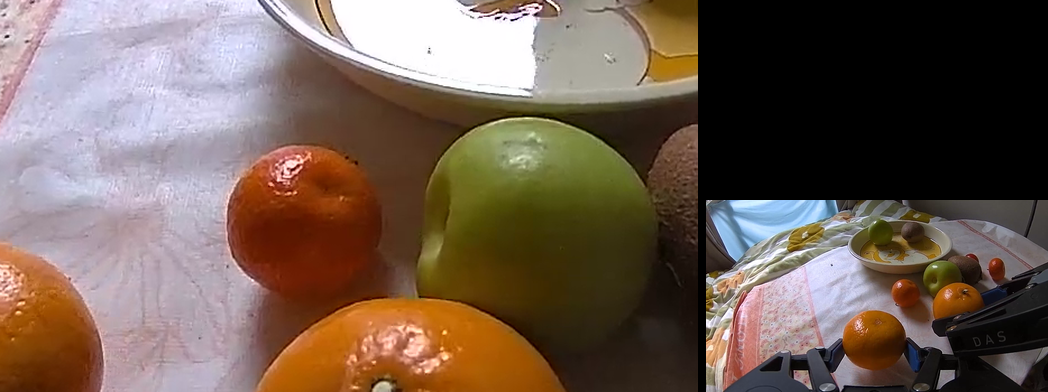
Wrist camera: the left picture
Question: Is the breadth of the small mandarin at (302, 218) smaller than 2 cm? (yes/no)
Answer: no

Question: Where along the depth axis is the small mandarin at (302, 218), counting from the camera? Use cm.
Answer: approximately 19.2 cm

